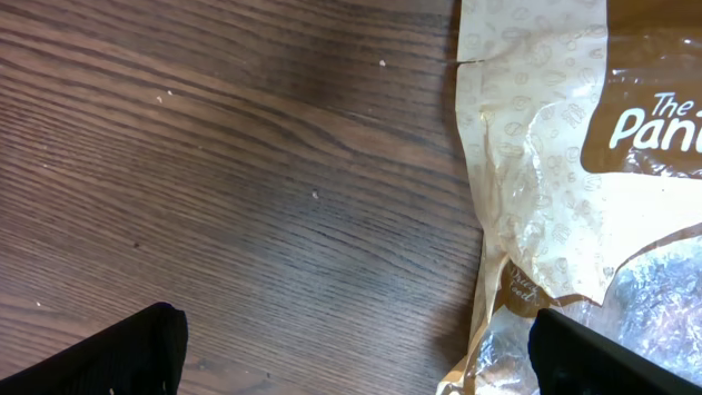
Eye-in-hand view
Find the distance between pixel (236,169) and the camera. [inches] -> about 6.5 in
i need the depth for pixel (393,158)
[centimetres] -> about 15.3 cm
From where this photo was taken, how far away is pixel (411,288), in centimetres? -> about 17.4 cm
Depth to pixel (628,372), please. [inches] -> about 2.5 in
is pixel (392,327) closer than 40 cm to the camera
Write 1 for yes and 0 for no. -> 1
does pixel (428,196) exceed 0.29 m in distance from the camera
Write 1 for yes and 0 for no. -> 0
